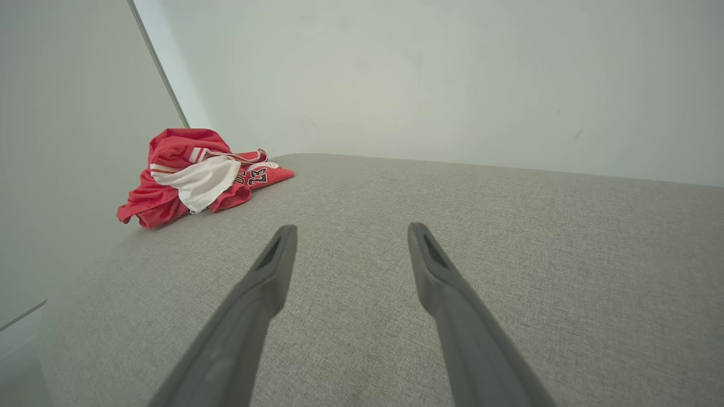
How far from the camera would you say the jersey located at <192, 175> is? Reply in plain English.
Judging by eye, the jersey located at <192, 175> is 384 millimeters from the camera.
How far into the scene is pixel <419, 152>, counting from the camera? Reply in plain English.
The image puts pixel <419, 152> at a depth of 617 millimeters.
how far between pixel <581, 89> and the jersey located at <192, 175>
Reply in plain English.
The estimated distance from the jersey located at <192, 175> to pixel <581, 89> is 591 millimeters.
Camera distance of pixel <417, 321>? Reply in plain English.
The depth of pixel <417, 321> is 190 millimeters.
Find the depth of pixel <534, 297>. Reply in plain English.
From the lens, pixel <534, 297> is about 184 millimeters away.
Report the depth value at pixel <478, 69>. Reply in plain English.
The depth of pixel <478, 69> is 474 millimeters.
Please tell me the depth of pixel <410, 93> as seen from the camera. Reply in plain English.
The range from the camera to pixel <410, 93> is 562 millimeters.
